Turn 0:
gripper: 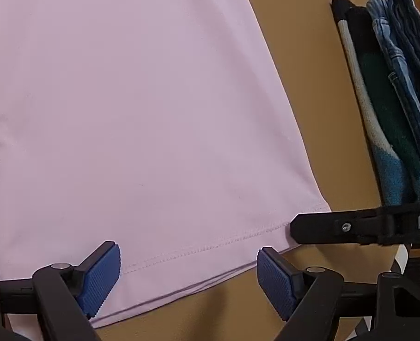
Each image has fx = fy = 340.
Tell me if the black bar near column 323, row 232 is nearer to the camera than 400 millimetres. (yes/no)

Yes.

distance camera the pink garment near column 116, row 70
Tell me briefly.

Its depth is about 179 millimetres.

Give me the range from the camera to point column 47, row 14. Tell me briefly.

162 millimetres, roughly.

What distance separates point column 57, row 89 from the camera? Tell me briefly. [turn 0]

Estimated at 157 millimetres.

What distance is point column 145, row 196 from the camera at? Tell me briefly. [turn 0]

About 169 millimetres.

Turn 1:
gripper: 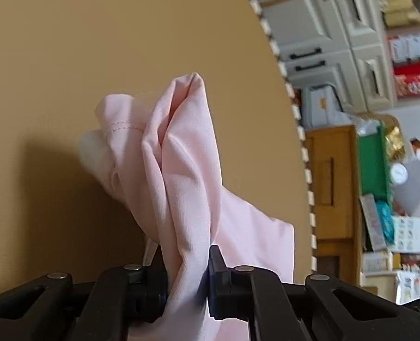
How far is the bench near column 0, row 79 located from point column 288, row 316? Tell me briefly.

About 165 millimetres, straight-line.

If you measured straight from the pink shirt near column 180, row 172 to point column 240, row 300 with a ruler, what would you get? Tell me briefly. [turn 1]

Straight line: 53 millimetres.

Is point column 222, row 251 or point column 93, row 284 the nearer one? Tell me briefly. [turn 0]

Point column 93, row 284 is in front.

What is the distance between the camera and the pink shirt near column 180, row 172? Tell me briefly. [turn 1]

Its depth is about 130 millimetres.

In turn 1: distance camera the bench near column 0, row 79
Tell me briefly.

Close to 147 millimetres.

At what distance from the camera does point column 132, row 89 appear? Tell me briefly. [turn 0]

182 millimetres.

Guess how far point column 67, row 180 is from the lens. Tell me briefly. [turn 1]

About 181 millimetres from the camera.

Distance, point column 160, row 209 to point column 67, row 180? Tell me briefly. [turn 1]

The distance is about 86 millimetres.

